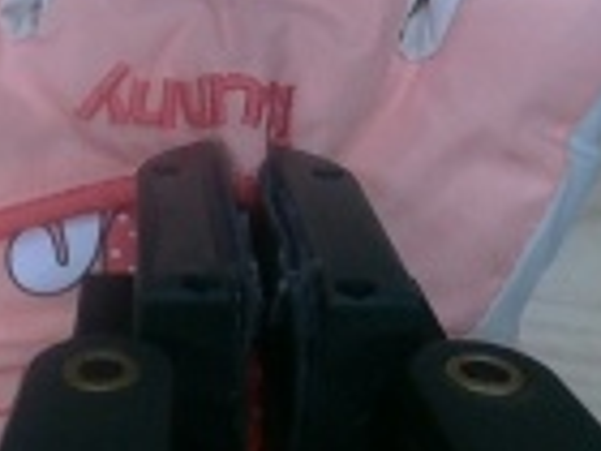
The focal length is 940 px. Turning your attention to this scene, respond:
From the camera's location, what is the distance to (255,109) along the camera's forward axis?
0.123 m

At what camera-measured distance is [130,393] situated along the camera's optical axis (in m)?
0.069

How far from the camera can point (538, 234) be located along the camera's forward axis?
133 millimetres

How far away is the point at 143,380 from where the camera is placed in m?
0.071

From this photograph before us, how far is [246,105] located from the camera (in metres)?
0.123

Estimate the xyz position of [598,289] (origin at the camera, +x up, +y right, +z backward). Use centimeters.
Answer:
(-1.1, 5.2, -17.7)

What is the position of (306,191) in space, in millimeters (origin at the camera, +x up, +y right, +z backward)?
(4, 0, -97)

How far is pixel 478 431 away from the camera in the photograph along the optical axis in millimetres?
68

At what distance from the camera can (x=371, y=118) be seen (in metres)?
0.135

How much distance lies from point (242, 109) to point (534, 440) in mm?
68

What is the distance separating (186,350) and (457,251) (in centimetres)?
5.9

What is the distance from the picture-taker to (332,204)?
0.310 feet

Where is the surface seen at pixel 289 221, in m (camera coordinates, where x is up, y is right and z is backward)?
(0.000, -0.001, -0.094)

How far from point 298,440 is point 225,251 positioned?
0.018 meters

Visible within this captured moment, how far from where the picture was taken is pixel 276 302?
0.088 metres
